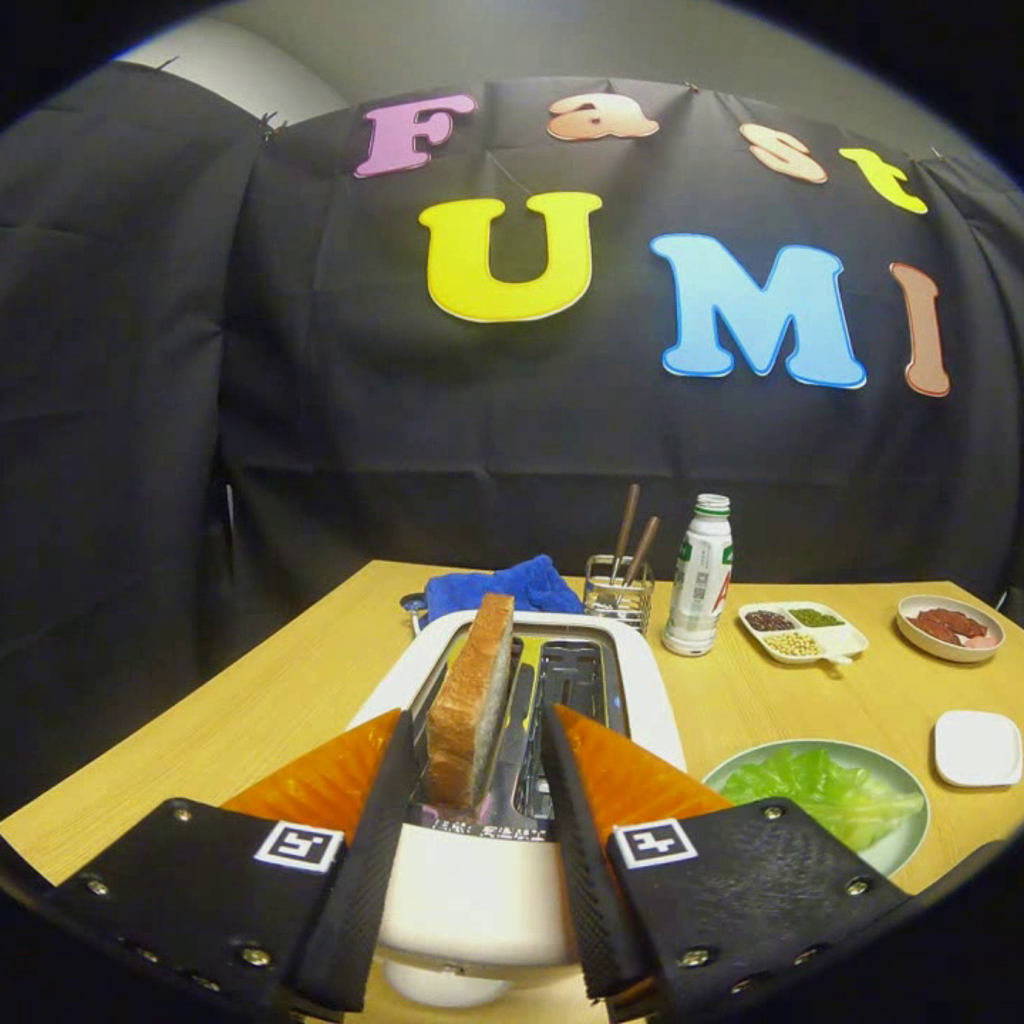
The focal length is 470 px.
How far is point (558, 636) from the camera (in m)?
0.239
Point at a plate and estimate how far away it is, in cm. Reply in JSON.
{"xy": [841, 637], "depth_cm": 45.3}
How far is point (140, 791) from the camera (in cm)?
21.4
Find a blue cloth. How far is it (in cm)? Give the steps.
Location: (531, 580)
Endpoints: (424, 592), (564, 583)
Size in pixels = √((564 - 424)² + (592 - 583)²) = 140 px
True size ≈ 16.2 cm
Depth = focal length × true size / size in pixels = 470 × 16.2 / 140 = 54.4 cm
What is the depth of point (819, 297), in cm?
52.3
